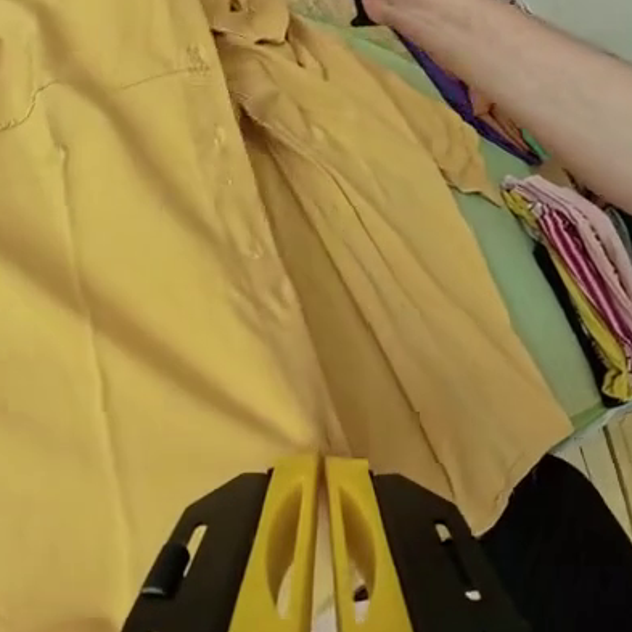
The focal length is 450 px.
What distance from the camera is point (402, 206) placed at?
1.862 feet

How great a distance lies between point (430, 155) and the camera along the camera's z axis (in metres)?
0.667

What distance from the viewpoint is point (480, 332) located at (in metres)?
0.525

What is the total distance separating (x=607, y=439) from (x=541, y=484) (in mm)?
1664

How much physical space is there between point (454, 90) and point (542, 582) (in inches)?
36.84

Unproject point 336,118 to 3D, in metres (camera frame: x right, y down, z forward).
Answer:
(0.026, -0.264, 0.591)

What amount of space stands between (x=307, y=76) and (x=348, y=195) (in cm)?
23.1

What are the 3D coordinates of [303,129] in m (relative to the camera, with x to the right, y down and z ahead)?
(-0.015, -0.223, 0.534)

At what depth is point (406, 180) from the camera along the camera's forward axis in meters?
0.600

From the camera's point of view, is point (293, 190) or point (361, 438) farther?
point (293, 190)

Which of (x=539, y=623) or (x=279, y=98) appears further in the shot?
(x=279, y=98)

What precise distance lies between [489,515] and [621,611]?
0.680 feet

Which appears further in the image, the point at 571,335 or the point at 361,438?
the point at 571,335

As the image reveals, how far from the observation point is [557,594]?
1.259 feet

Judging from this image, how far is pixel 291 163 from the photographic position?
0.488 meters

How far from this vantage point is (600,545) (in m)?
0.417

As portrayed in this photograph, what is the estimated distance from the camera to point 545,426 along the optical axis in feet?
1.643
